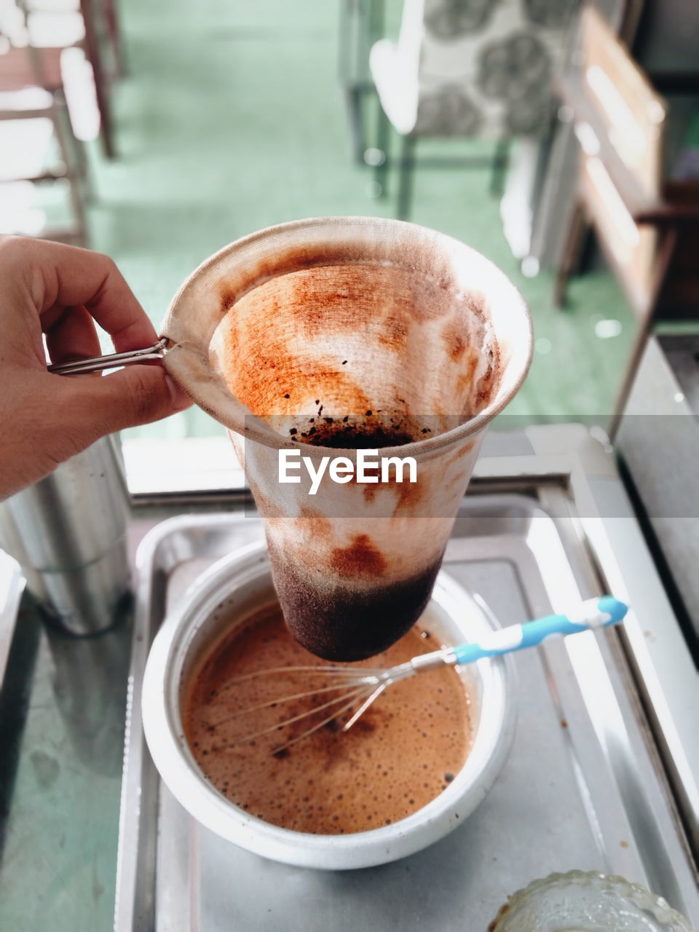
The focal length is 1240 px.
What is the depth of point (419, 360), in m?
0.544
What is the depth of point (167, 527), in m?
0.665
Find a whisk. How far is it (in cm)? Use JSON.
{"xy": [379, 679], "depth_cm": 58.4}
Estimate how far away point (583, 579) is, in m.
0.643
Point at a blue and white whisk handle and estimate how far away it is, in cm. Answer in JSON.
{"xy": [545, 629], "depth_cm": 57.2}
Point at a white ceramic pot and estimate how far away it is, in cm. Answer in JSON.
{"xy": [285, 844], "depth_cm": 50.1}
